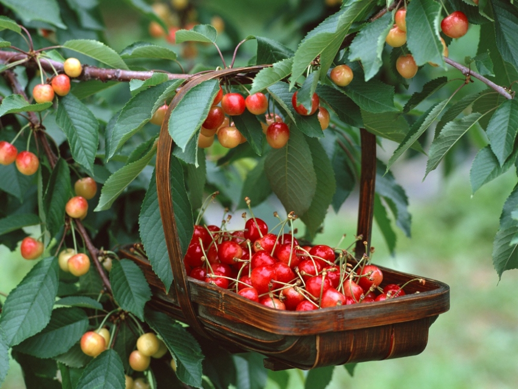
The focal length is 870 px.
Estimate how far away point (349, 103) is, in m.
0.773
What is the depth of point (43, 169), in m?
0.903
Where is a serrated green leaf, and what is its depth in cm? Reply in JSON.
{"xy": [323, 189], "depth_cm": 89.0}
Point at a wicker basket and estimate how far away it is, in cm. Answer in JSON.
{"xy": [294, 327], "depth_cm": 65.6}
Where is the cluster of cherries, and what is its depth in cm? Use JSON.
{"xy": [283, 268], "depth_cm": 74.9}
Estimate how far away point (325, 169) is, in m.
0.887
